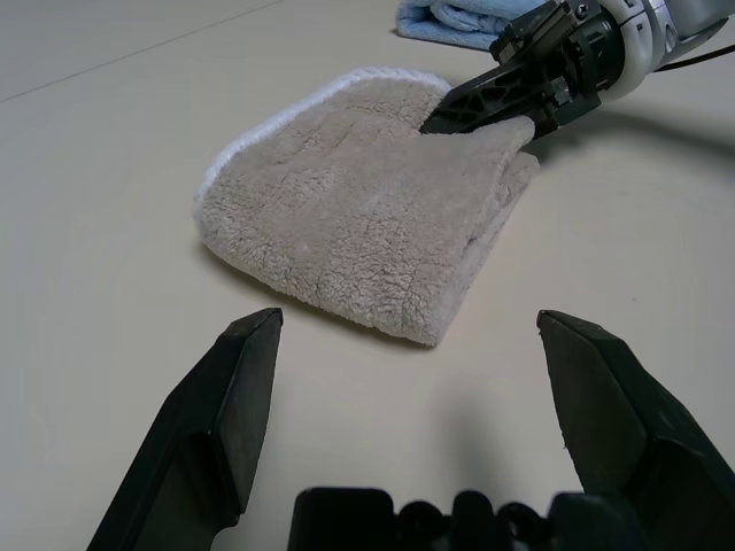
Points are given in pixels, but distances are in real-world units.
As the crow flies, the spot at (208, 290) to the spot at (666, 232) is 248mm.
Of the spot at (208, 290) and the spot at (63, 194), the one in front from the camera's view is the spot at (208, 290).
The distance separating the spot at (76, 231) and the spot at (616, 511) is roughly 262mm.
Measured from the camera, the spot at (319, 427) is 166mm away.
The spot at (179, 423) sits 76mm from the camera.
